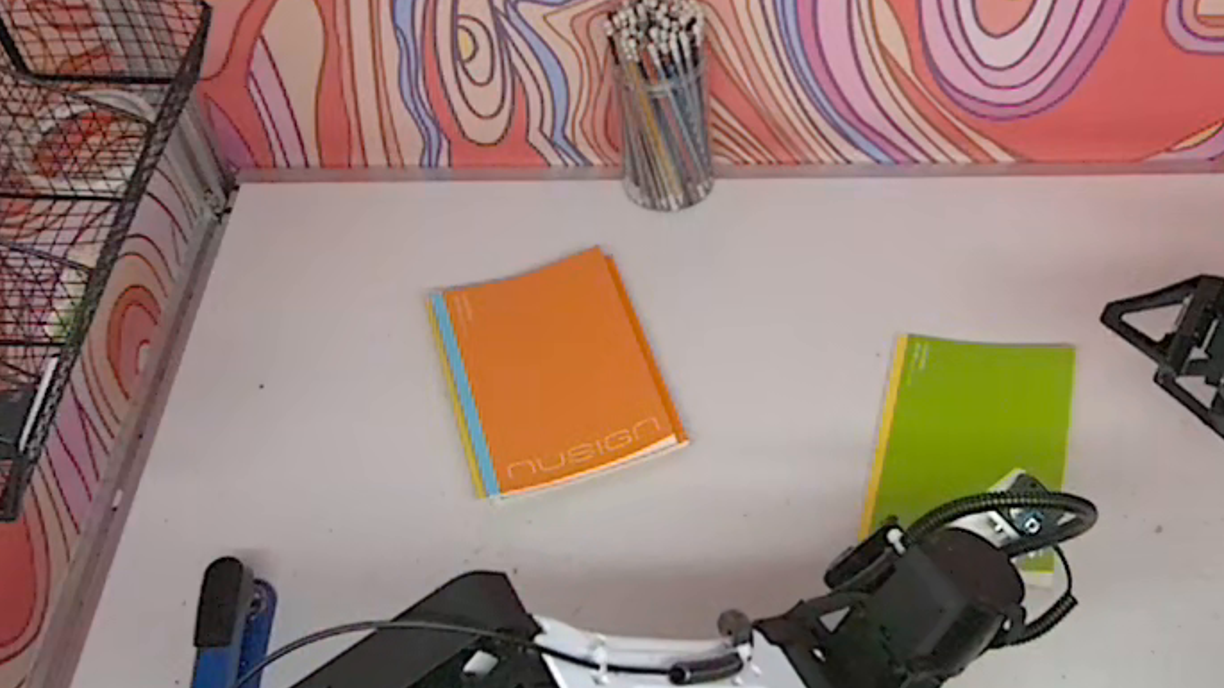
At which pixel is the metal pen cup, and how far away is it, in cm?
(665, 75), 109.0 cm
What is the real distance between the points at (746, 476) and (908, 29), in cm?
42.8
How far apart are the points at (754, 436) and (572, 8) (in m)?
0.40
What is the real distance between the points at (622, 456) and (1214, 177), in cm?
64.2
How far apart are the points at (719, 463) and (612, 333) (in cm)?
15.0
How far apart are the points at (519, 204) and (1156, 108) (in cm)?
59.9
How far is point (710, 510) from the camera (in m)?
0.99
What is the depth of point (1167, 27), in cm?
115.9
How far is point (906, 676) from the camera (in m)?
0.68
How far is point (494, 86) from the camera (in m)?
1.18
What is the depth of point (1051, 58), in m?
1.18
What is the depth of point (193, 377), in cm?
109.6
